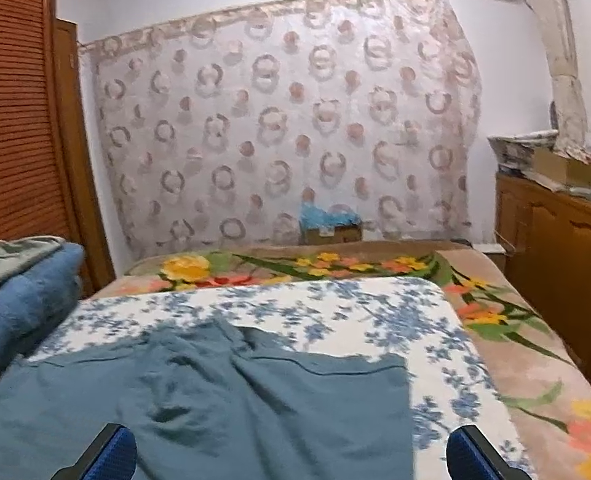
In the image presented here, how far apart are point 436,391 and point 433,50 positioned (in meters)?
2.199

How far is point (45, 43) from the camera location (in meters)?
1.178

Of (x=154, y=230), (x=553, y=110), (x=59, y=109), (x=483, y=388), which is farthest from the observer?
(x=154, y=230)

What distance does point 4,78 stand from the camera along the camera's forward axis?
3.241 ft

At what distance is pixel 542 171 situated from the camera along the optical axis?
1612mm

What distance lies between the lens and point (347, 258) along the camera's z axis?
1415 mm

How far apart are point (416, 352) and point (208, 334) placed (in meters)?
0.183

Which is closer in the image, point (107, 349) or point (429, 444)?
point (429, 444)

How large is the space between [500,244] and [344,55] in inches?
55.28

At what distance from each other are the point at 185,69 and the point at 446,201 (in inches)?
66.76

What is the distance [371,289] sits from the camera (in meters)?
0.417

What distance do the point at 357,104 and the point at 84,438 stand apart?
2126 millimetres

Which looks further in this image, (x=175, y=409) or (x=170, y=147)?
(x=170, y=147)

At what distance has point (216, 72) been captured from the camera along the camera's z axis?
6.867 ft

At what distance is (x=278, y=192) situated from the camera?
223.1 cm

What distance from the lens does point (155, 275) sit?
137.1 cm

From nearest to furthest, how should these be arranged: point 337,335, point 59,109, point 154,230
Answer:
point 337,335
point 59,109
point 154,230

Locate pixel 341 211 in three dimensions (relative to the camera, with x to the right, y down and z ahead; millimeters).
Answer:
(258, -166, 2218)

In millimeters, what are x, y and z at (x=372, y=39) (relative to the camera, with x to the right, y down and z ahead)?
(425, -1162, 1965)

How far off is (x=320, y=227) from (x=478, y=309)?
1.208 meters

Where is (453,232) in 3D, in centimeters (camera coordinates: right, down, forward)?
(92.1, -7.3, 215.2)

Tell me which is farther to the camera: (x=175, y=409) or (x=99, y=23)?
(x=99, y=23)

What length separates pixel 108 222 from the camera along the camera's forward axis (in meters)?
2.394
